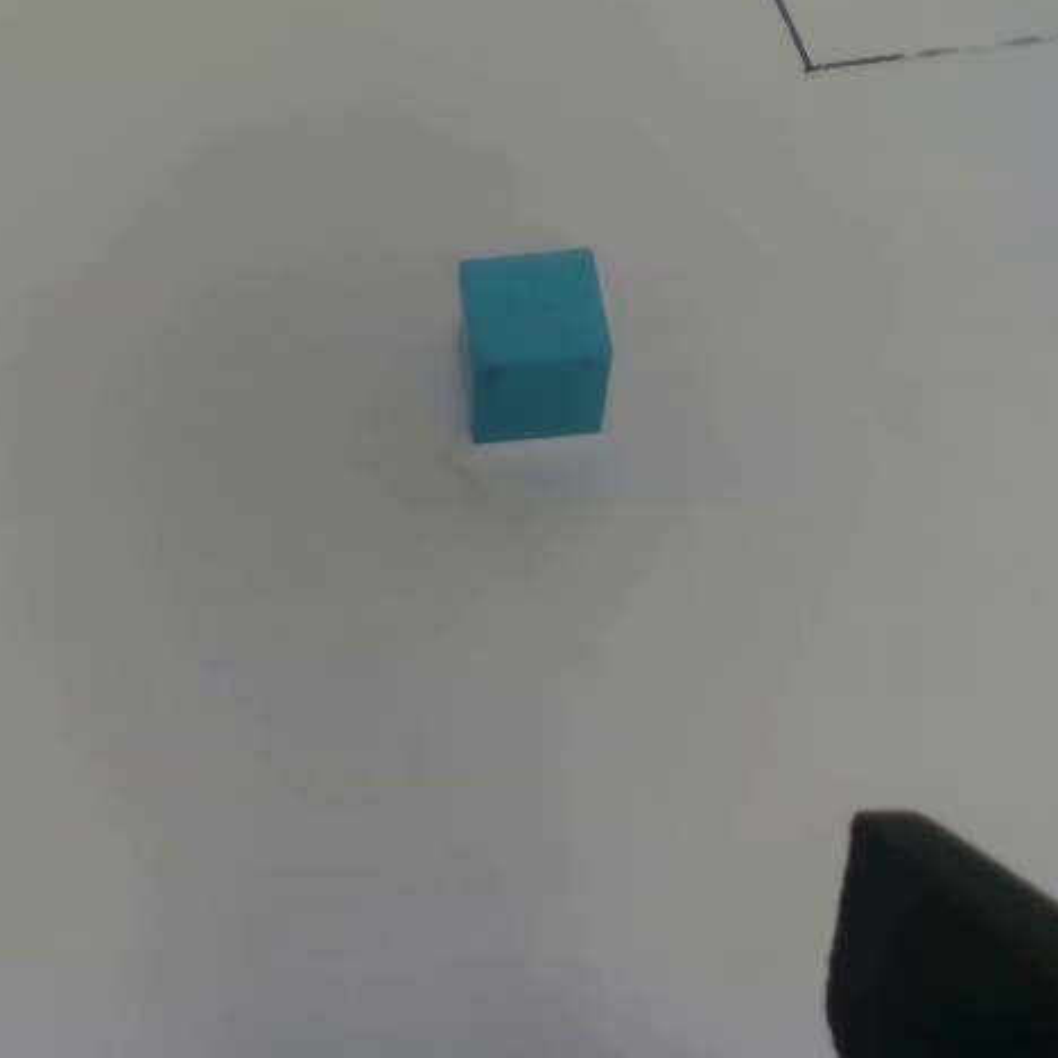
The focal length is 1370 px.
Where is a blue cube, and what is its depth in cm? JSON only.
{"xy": [536, 344], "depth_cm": 38.8}
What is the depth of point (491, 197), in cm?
47.1
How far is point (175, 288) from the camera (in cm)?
46.1
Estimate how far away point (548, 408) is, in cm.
40.4
